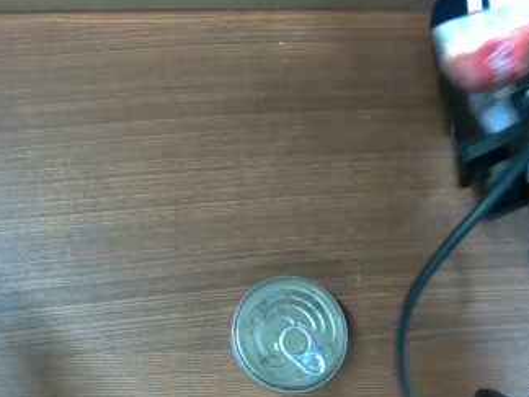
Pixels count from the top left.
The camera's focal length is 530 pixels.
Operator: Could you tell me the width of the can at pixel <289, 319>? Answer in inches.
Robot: 2.9 inches
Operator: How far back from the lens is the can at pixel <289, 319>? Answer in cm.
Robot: 34.8 centimeters
